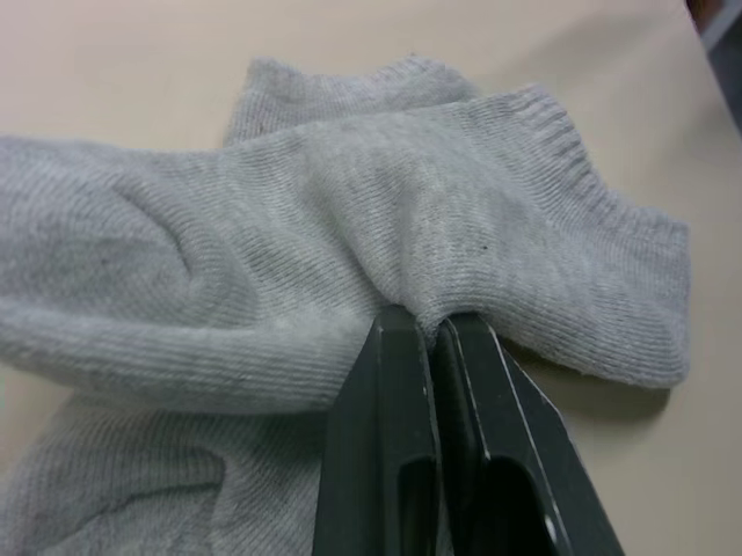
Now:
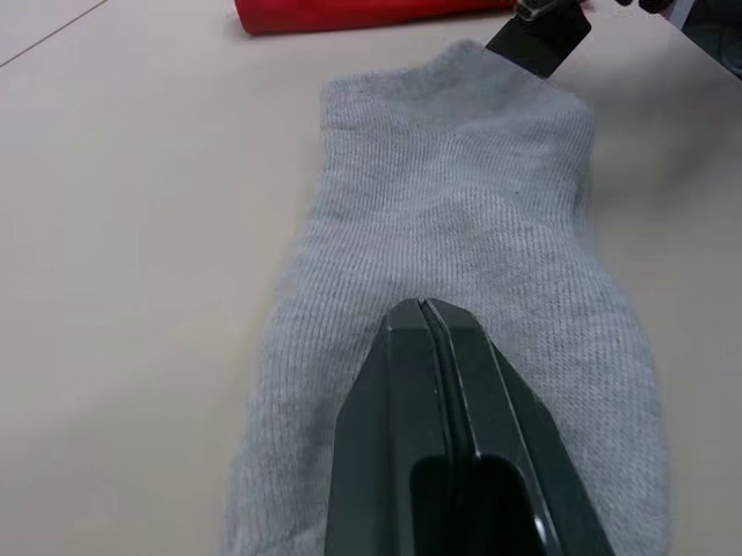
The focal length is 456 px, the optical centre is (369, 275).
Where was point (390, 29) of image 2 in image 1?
out of view
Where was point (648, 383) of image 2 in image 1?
hidden
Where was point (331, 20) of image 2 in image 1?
out of view
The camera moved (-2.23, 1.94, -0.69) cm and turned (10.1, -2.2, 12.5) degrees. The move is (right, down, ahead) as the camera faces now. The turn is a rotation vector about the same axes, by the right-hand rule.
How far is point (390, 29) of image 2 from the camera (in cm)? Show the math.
In image 1: out of view, so can't triangulate
Depth by eye ≈ 29.9 cm
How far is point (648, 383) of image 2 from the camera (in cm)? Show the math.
In image 1: hidden, so can't triangulate
Depth by eye ≈ 8.3 cm
